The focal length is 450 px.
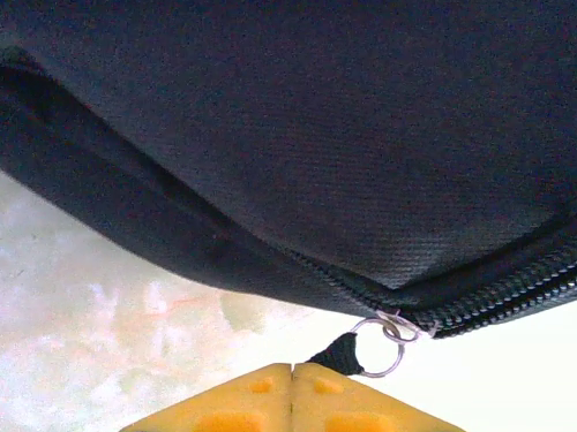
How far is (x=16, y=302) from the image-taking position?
0.155 metres

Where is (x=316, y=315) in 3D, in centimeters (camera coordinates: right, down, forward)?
(1.0, 3.6, 16.4)

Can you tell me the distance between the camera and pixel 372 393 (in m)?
0.076

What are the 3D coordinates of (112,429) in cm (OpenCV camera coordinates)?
(-6.4, 7.8, 16.4)

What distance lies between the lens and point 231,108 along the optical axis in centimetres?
10.5

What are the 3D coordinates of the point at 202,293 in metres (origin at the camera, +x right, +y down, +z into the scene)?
(-0.030, 0.027, 0.160)

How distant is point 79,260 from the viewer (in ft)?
0.510

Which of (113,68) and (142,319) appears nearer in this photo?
(113,68)

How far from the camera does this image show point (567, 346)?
17.2 cm

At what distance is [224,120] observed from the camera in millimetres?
105

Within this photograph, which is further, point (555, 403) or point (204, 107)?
point (555, 403)

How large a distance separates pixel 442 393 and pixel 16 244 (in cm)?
16.3

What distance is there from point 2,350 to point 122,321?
4.3cm

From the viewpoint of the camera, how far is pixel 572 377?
17.4 cm

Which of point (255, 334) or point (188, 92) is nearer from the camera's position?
point (188, 92)

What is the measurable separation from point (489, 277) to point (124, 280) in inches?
4.61

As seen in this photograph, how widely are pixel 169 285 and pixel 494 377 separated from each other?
4.99 inches

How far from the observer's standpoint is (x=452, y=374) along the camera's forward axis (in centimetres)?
17.1

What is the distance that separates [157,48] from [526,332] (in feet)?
0.526

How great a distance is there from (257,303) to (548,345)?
0.112 m

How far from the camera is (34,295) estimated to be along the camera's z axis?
156 mm
